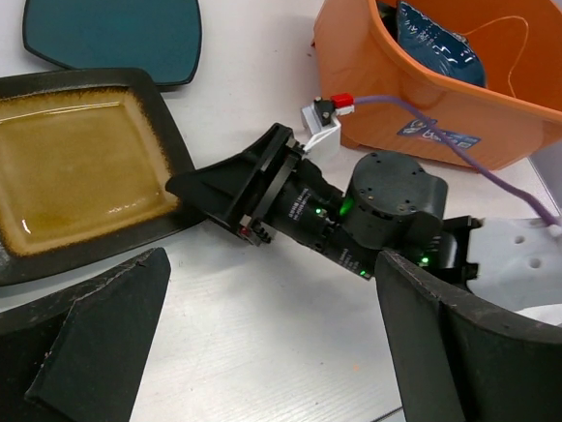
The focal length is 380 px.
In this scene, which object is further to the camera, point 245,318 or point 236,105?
point 236,105

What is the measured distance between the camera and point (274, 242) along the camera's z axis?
421 millimetres

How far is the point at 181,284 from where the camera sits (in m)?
0.367

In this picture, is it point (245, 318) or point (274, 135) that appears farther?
point (245, 318)

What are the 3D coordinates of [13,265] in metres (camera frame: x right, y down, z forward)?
(-0.221, 0.045, 0.310)

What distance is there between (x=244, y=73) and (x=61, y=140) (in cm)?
24.4

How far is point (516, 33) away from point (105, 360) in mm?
760

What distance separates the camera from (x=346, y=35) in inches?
17.42

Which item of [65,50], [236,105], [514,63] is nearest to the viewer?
[65,50]

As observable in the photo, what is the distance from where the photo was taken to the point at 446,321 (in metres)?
0.084

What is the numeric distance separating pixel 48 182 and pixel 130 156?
0.077 meters

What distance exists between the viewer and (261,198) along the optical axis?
0.335m

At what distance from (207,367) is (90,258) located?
142 mm

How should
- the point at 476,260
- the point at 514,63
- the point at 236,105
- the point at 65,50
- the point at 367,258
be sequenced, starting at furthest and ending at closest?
the point at 514,63
the point at 236,105
the point at 65,50
the point at 367,258
the point at 476,260

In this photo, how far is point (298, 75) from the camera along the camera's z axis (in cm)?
54.3

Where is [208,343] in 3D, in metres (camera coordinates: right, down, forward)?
(-0.068, 0.124, 0.353)

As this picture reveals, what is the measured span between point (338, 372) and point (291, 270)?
115 millimetres

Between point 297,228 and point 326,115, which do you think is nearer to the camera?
point 297,228

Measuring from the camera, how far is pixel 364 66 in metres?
0.415

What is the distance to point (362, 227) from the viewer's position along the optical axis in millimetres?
276

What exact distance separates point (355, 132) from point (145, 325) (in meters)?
0.408

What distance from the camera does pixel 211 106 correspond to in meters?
0.465

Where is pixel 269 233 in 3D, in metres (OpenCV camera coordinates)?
(-0.011, 0.022, 0.374)
